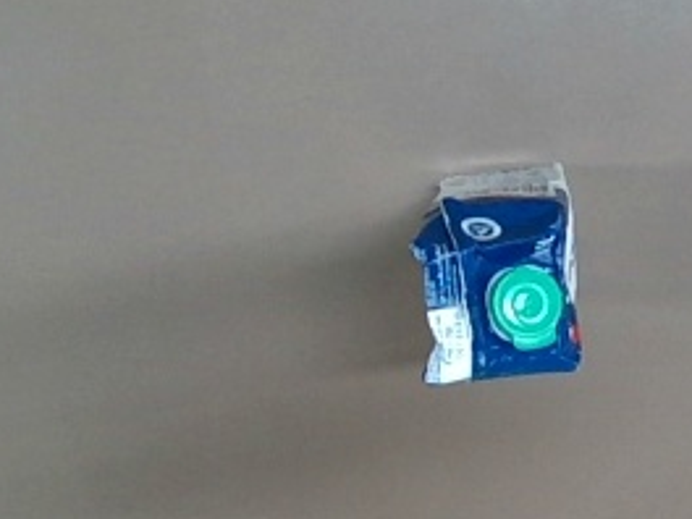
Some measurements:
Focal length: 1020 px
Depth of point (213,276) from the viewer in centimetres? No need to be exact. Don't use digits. Sixty-six centimetres.
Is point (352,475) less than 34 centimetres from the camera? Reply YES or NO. NO.
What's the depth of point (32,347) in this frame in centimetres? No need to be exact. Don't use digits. Sixty-eight centimetres.
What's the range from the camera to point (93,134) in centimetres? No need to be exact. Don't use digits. Sixty-five centimetres.
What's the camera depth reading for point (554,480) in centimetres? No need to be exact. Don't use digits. Sixty-five centimetres.
